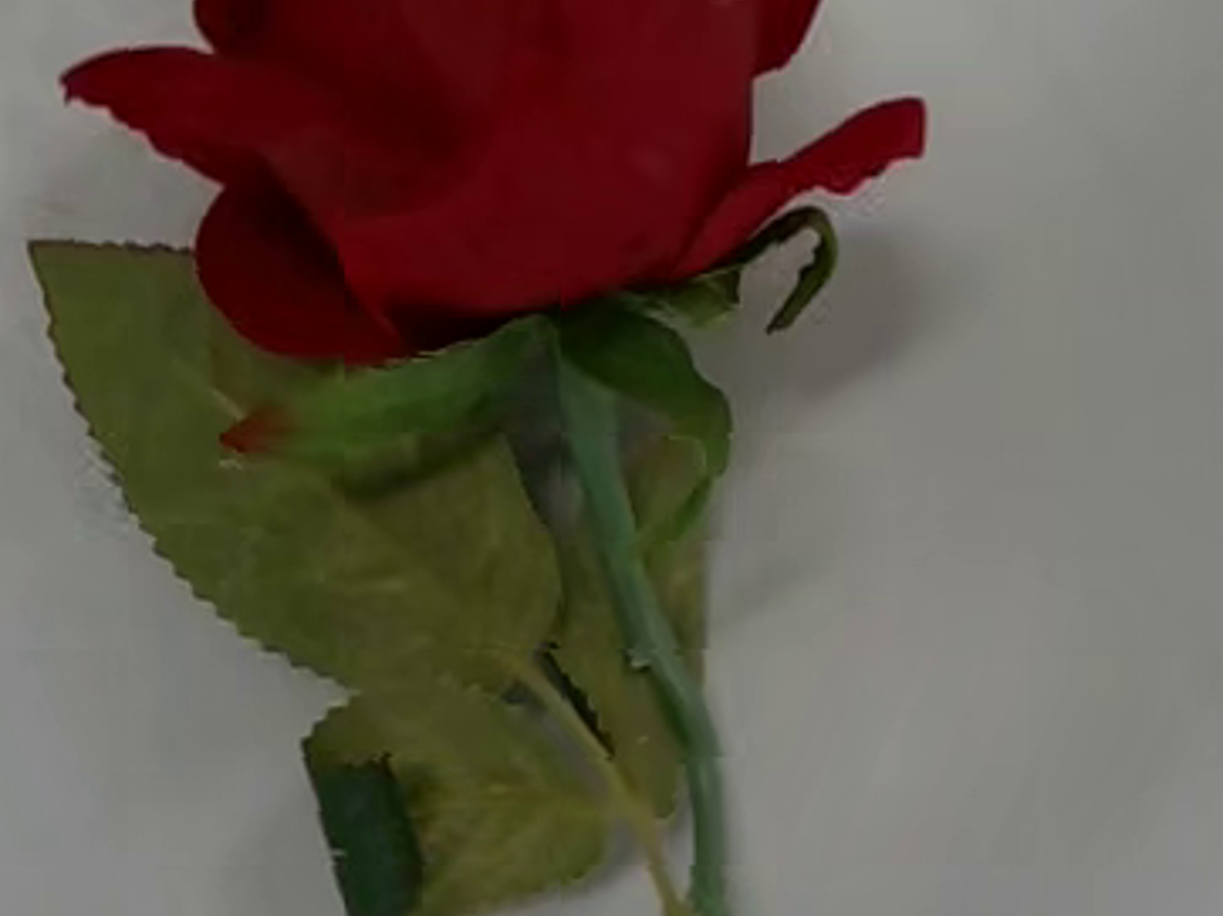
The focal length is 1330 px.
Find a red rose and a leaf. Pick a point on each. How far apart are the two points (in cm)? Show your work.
Red rose: pixel (437, 38), depth ~ 12.7 cm
Leaf: pixel (467, 562), depth ~ 16.4 cm
Gap in the image plane ~ 5.4 cm
Depth gap = 16.4 - 12.7 = 3.7 cm
Distance = sqrt(gap in the image plane**2 + depth gap**2) = sqrt(5.4**2 + 3.7**2) = 6.5 cm
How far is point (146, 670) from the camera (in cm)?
16.3
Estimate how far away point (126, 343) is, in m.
0.160
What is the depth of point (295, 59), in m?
0.130
